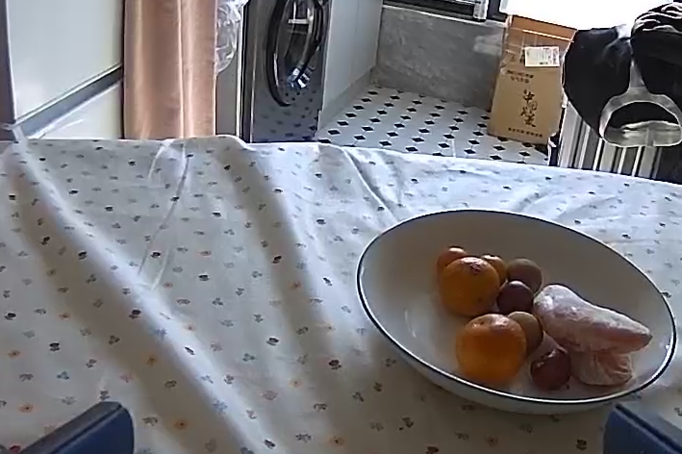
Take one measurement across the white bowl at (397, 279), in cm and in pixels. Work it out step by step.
Physical span ≈ 20.5 cm
Edge pixels: (358, 271), (671, 354)
Span in the image = √((671 - 358)² + (354 - 271)²) = 324 px
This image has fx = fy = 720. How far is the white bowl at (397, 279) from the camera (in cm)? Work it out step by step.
Depth = focal length · physical span / span in the image = 720 · 20.5 / 324 = 45.6 cm
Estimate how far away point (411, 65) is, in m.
3.01
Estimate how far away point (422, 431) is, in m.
0.39
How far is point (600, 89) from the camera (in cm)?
135.4
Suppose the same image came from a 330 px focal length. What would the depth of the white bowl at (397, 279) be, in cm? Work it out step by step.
Depth = focal length · physical span / span in the image = 330 · 20.5 / 324 = 20.9 cm
